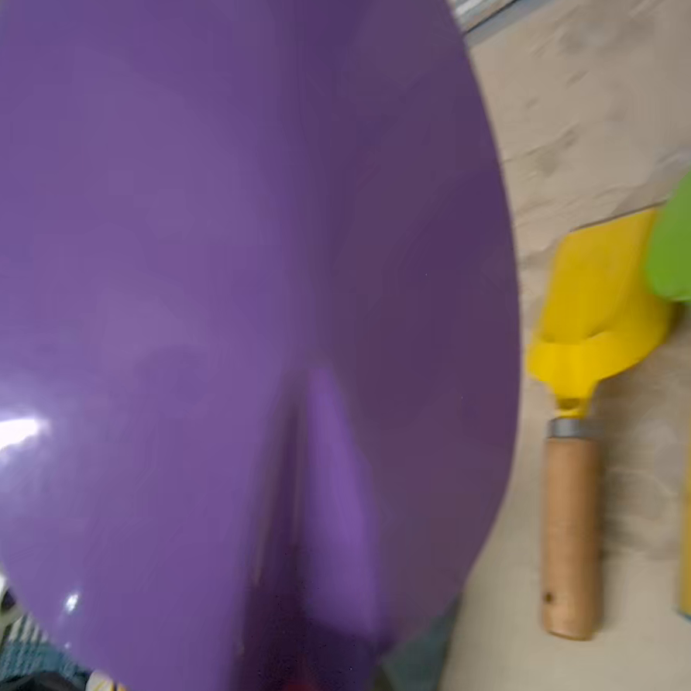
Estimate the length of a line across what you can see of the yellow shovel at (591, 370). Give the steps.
Physical size ~ 16.8 cm
Edge pixels: (542, 571), (631, 213)
Apparent size = sqrt((631 - 542)**2 + (571 - 213)**2) = 369 px
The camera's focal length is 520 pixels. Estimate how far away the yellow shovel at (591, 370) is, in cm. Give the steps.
Distance = focal length * physical size / apparent size = 520 * 16.8 / 369 = 23.7 cm
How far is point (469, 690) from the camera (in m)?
0.268
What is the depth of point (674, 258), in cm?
22.4
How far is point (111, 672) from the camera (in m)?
0.073
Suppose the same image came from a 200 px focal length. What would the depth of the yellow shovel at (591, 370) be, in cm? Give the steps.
Distance = focal length * physical size / apparent size = 200 * 16.8 / 369 = 9.1 cm
